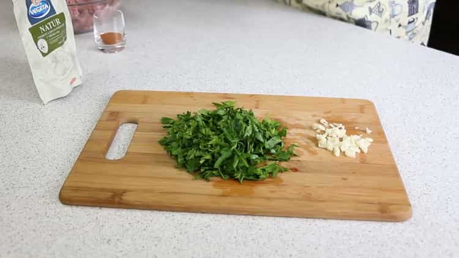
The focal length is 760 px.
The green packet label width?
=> 0.062 metres
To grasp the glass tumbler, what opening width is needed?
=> 0.050 metres
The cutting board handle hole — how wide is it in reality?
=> 0.022 metres
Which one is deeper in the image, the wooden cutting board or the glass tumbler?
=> The glass tumbler
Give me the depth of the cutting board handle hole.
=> 1.007 metres
